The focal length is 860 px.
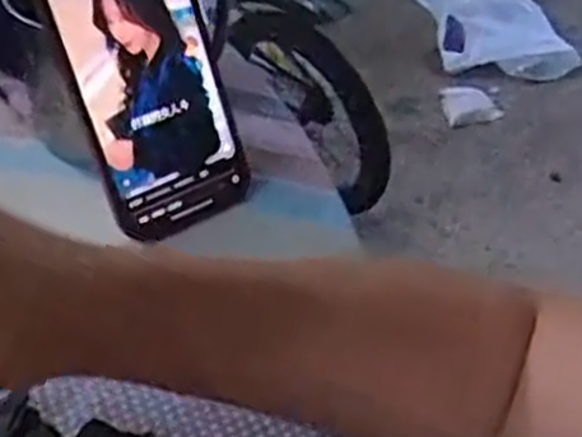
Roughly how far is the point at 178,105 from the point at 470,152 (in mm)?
1471

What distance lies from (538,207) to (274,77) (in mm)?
585

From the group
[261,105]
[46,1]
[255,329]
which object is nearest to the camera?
[255,329]

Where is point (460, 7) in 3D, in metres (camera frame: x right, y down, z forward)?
(0.423, -0.529, 2.117)

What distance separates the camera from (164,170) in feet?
1.474

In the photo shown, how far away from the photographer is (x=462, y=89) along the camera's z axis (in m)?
1.934

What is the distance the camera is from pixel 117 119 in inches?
16.93

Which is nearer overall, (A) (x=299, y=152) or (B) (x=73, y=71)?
(B) (x=73, y=71)

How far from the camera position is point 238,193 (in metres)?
0.468

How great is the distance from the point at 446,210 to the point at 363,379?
128.5 centimetres

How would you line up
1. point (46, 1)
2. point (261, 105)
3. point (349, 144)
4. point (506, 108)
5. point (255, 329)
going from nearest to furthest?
point (255, 329) < point (46, 1) < point (261, 105) < point (349, 144) < point (506, 108)

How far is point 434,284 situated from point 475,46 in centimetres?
176.5

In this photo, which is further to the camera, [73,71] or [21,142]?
[21,142]

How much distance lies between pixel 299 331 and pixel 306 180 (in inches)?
7.60

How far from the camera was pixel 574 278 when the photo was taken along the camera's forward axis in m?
1.567

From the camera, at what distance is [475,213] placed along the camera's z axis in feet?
5.242

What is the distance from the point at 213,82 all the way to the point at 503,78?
5.368 ft

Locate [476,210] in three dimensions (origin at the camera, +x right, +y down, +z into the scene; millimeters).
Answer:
(351, -14, 1607)

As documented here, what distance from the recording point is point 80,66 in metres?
0.416

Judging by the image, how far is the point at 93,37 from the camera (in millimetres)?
416

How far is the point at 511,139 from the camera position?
6.086ft

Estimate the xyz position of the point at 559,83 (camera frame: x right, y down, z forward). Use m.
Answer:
(0.637, -0.320, 1.997)
